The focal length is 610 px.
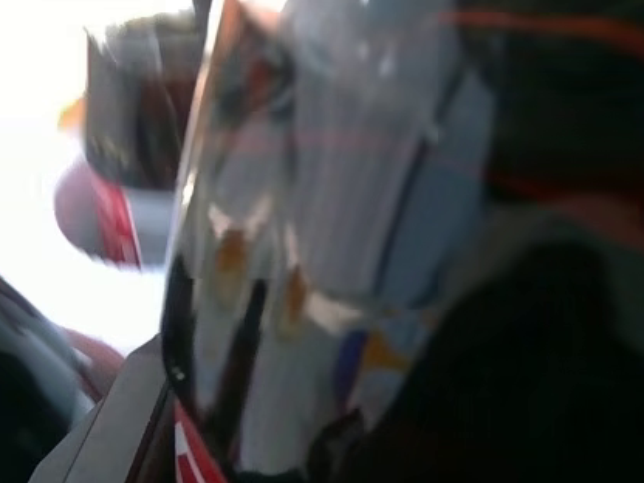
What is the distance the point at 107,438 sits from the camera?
0.064m

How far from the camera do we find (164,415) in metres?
0.067

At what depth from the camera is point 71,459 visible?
0.063m

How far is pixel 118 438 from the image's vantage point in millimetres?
64
